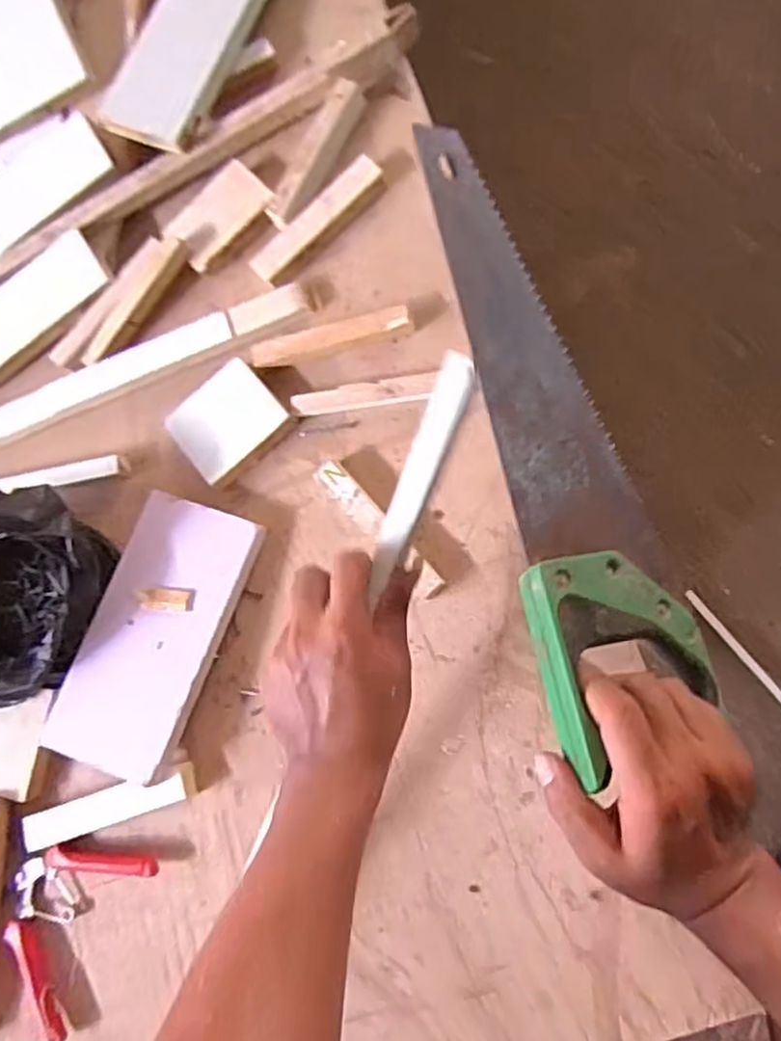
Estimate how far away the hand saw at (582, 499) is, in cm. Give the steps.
Endpoints: (436, 125), (600, 794)
True span: about 43.2 cm
Apparent span = sqrt((600 - 436)^2 + (794 - 125)^2) = 689 px
Focal length: about 690 px
Distance = focal length * true span / apparent span = 690 * 43.2 / 689 = 43.3 cm
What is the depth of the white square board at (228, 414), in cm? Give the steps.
Endpoints: (187, 460), (268, 388)
True span: about 9.4 cm
Apparent span = sqrt((268 - 187)^2 + (460 - 388)^2) = 108 px
Distance = focal length * true span / apparent span = 690 * 9.4 / 108 = 60.1 cm
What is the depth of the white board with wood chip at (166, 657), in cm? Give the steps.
Endpoints: (207, 506), (93, 769)
True span: about 23.7 cm
Apparent span = sqrt((207 - 93)^2 + (769 - 506)^2) = 287 px
Distance = focal length * true span / apparent span = 690 * 23.7 / 287 = 57.0 cm
